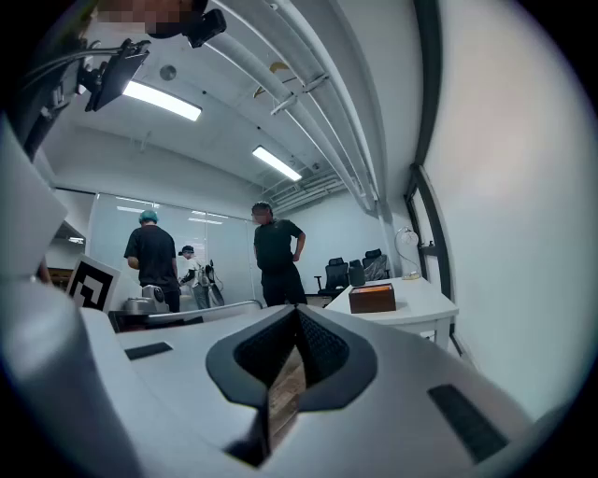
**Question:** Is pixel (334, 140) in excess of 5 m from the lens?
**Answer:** Nope

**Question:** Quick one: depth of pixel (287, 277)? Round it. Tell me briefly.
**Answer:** Roughly 1.5 m from the viewpoint.

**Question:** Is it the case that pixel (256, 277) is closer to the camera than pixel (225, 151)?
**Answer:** Nope

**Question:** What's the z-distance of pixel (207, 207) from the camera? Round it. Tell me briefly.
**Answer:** About 2.9 m from the camera.

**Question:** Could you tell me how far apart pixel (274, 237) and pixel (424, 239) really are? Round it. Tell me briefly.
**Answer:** Estimated: 2.0 m.

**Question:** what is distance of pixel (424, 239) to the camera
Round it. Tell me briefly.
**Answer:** It's roughly 1.6 m from the lens.

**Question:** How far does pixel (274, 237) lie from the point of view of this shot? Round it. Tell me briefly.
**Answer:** 1.5 m.

